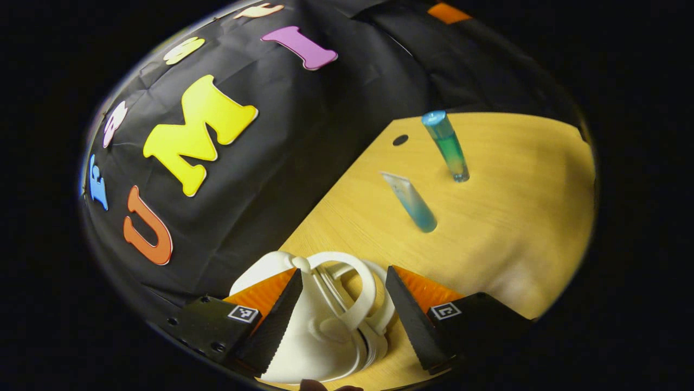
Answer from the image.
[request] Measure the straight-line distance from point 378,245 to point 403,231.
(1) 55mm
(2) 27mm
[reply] (1)
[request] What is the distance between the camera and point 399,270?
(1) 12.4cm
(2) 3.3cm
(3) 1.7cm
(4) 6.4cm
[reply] (1)
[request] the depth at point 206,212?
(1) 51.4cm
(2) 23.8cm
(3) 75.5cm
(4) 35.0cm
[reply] (4)
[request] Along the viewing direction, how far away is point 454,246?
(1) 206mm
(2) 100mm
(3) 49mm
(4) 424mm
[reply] (1)
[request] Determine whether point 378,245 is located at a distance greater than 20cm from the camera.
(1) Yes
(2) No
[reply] (1)
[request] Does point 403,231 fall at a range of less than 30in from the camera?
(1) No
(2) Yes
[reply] (2)
